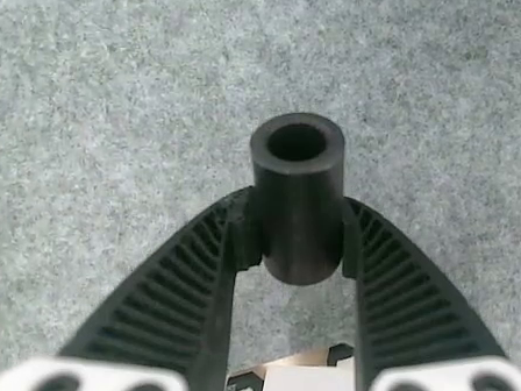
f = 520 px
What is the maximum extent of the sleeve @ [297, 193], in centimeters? around 4.4 centimeters
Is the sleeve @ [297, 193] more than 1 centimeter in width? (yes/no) yes
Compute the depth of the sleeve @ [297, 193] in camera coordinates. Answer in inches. around 4.4 inches
